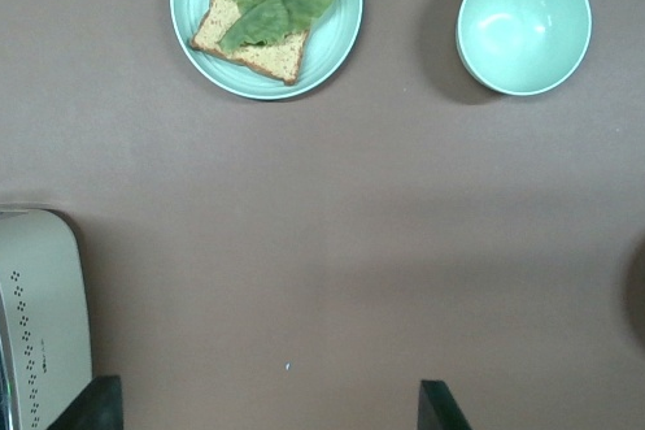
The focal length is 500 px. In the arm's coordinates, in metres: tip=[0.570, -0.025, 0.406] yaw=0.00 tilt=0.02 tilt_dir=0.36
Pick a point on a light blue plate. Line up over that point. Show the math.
Light blue plate: pixel (334, 33)
Going straight down, the gripper lands at: (286, 244)
Gap right in the image ≈ 0.055 m
Gap up in the image ≈ 0.225 m
Image right, in the arm's axes = (cos(yaw), sin(yaw)) = (cos(0.00), sin(0.00)) = (1.000, 0.000)
Image up, in the arm's axes = (-sin(yaw), cos(yaw)) = (0.000, 1.000)
Move = gap right × image right + gap up × image up = 0.055 × (1.000, 0.000) + 0.225 × (0.000, 1.000) = (0.055, 0.225) m
Goal = tip + move = (0.570, -0.025) + (0.055, 0.225) = (0.625, 0.200) m
Distance to move = √(0.055² + 0.225²) = 0.232 m
Lined up before the move (within 0.02 m)? 0.232 ≥ 0.02, so no
